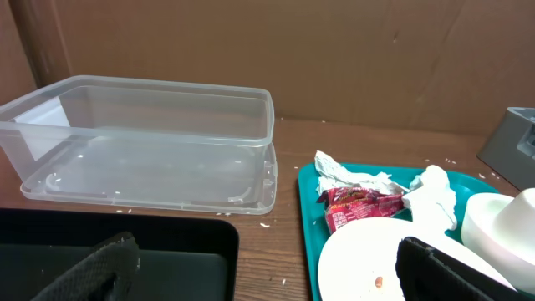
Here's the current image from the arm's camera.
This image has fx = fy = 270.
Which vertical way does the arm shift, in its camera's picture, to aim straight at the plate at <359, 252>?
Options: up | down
down
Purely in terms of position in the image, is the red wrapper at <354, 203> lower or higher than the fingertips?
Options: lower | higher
higher
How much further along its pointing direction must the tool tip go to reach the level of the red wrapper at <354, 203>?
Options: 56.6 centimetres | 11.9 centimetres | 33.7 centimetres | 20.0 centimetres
20.0 centimetres
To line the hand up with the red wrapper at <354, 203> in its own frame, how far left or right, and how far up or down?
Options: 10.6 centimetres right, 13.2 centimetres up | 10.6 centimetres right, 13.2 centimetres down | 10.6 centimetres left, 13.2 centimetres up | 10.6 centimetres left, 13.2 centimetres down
10.6 centimetres right, 13.2 centimetres down
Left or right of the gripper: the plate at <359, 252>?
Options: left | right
right
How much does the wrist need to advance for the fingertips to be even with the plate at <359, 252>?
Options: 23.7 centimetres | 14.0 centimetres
14.0 centimetres
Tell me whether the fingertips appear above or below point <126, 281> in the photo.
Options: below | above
above
